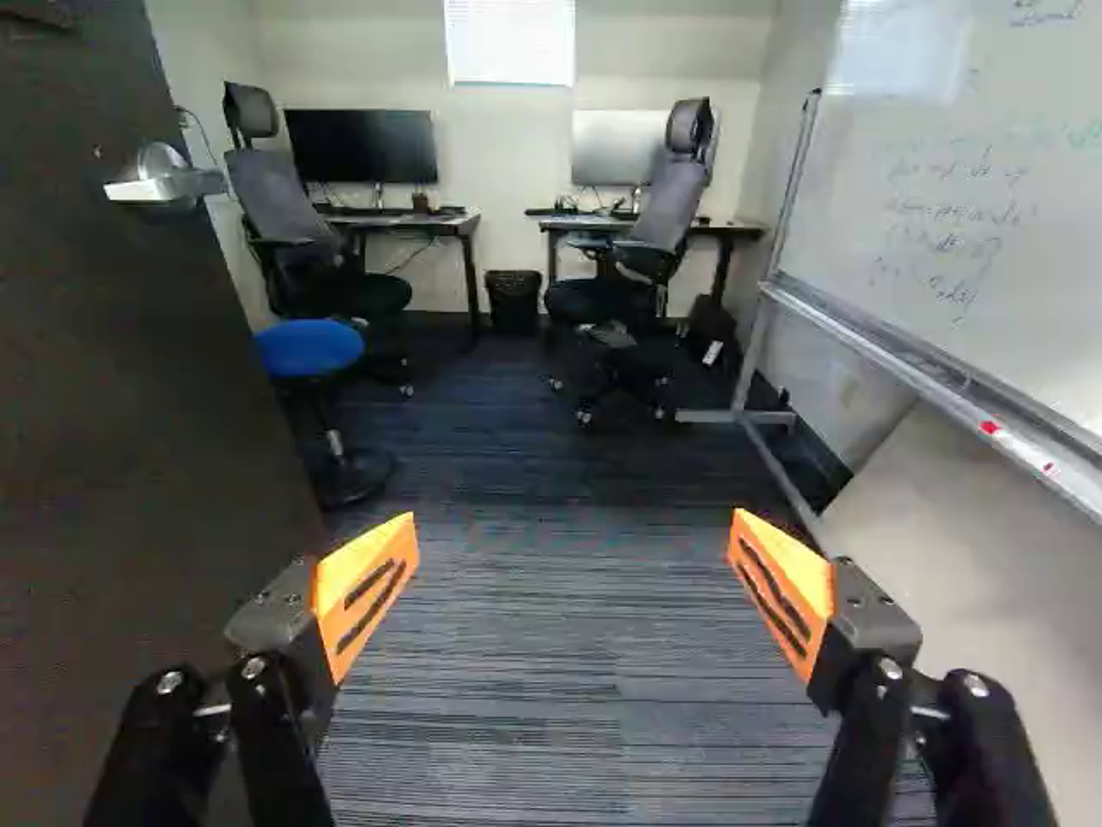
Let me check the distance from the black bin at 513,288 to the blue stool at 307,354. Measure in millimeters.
1748 mm
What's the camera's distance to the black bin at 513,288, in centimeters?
268.3 cm
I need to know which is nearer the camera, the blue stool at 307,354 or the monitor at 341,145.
The blue stool
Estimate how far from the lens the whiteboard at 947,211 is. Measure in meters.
0.787 m
